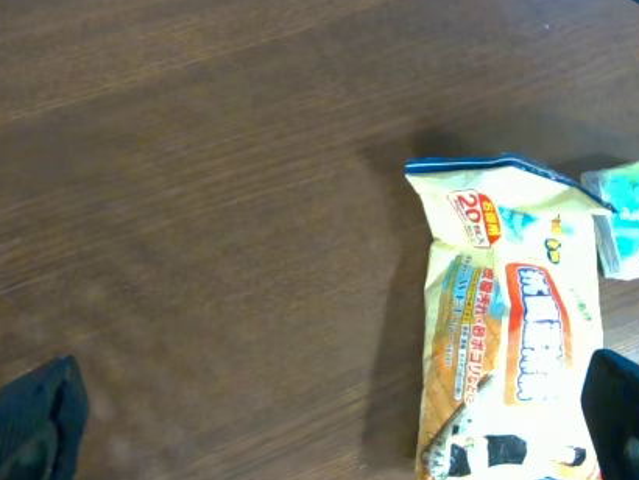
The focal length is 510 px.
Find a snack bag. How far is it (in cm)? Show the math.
Position in the image: (515, 334)
Edge pixels: (426, 318), (599, 316)
Apparent span = sqrt((599 - 426)**2 + (318 - 316)**2) = 173 px
True span ~ 10.8 cm
Depth = focal length * true span / apparent span = 510 * 10.8 / 173 = 31.8 cm
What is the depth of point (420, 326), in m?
0.346
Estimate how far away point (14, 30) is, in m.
0.347
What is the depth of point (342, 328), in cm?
34.2
